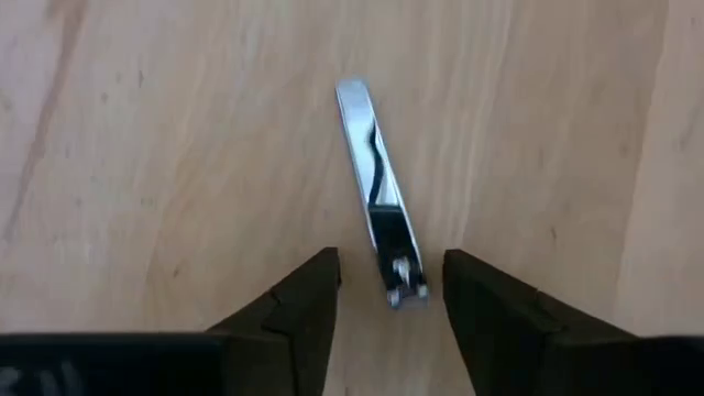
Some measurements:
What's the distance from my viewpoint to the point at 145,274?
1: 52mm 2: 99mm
2
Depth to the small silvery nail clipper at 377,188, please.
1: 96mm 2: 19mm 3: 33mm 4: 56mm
1
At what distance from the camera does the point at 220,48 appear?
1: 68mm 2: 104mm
2
